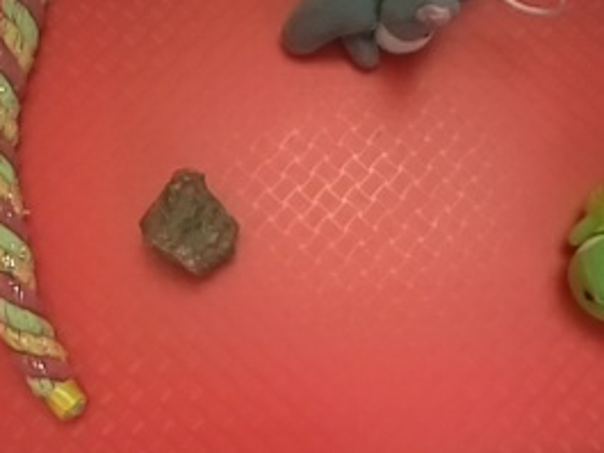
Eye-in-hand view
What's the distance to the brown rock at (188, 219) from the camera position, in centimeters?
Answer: Approximately 27.0 cm.
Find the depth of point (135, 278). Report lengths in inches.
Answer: The depth is 11.4 in.
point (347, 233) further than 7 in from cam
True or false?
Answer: True
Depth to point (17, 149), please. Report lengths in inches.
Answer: Somewhere near 11.8 in.
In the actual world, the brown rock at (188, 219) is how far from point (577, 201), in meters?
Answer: That's roughly 0.152 m.
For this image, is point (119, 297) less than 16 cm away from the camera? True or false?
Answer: False
